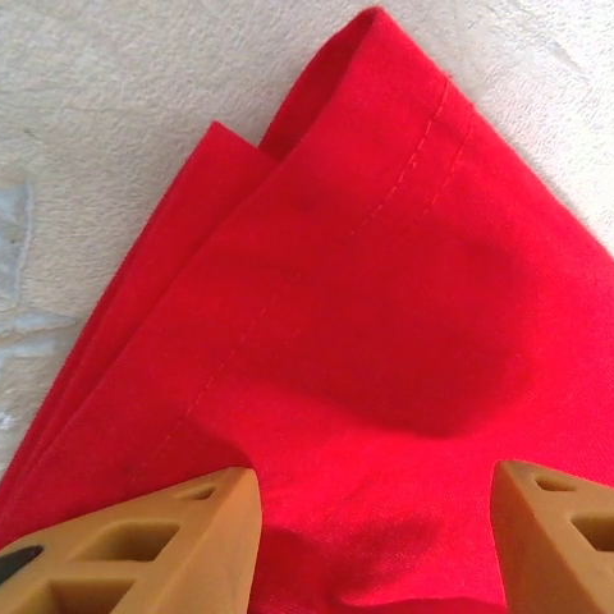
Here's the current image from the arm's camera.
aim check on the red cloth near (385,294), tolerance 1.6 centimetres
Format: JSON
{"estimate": false}

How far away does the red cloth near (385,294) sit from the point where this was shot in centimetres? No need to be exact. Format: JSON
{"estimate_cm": 9}

